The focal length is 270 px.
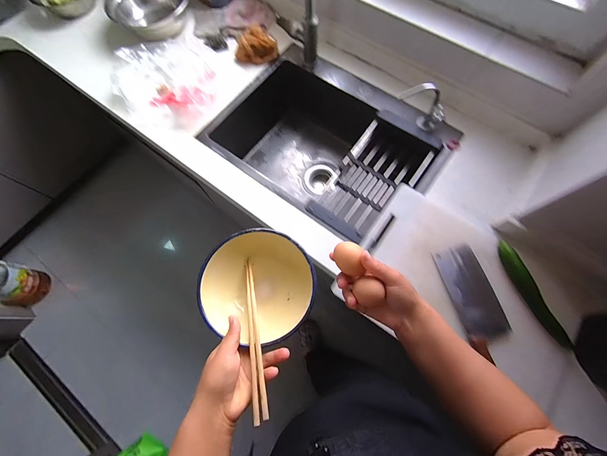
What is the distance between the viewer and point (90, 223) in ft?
4.942

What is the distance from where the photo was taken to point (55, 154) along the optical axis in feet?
4.549

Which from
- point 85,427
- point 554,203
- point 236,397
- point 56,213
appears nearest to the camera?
point 236,397

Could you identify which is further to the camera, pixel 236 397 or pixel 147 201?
pixel 147 201

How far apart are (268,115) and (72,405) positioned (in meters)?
1.581

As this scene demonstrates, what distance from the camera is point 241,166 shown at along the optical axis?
0.726m

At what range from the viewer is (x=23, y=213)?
54.35 inches

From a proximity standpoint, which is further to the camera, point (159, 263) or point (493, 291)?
point (159, 263)

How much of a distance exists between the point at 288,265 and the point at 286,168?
23.24 inches

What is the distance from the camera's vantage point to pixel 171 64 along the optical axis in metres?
0.826

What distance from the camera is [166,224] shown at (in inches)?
66.27

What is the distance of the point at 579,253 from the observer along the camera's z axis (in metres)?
0.562

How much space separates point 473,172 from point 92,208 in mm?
1806

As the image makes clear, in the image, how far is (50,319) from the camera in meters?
1.389

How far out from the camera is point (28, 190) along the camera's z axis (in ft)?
4.410

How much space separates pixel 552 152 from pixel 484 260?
1.132 feet

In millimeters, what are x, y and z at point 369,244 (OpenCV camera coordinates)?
(158, 38, 646)

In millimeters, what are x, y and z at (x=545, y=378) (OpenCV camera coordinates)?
(483, 300, 542)

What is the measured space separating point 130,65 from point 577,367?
1323 millimetres

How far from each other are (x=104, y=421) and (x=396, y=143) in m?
1.726

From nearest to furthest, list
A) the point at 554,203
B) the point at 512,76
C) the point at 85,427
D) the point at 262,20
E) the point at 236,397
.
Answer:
1. the point at 236,397
2. the point at 554,203
3. the point at 512,76
4. the point at 262,20
5. the point at 85,427

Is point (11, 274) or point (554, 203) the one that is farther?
point (11, 274)

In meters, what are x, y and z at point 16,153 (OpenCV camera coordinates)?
(-1.314, -0.340, 1.250)
